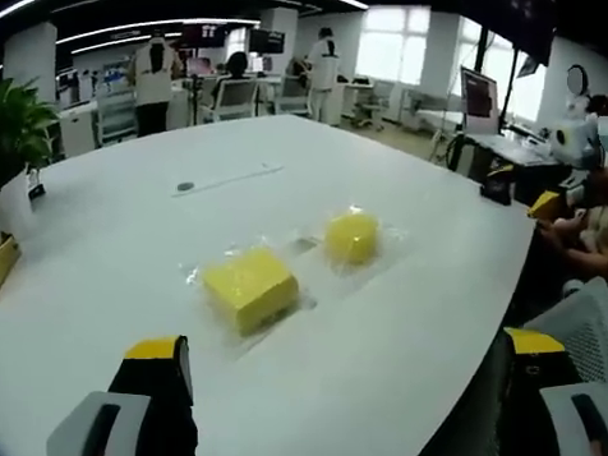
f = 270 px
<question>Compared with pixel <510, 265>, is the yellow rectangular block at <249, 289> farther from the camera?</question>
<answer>No.</answer>
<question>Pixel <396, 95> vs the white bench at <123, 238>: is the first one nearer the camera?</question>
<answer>No.</answer>
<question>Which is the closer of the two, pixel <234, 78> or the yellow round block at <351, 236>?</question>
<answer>Going with the yellow round block at <351, 236>.</answer>
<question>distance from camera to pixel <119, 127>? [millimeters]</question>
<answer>Roughly 2338 millimeters from the viewpoint.</answer>
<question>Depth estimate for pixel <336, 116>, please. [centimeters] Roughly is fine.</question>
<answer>Approximately 405 centimeters.</answer>
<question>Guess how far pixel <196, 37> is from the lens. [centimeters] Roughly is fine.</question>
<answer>243 centimeters.</answer>
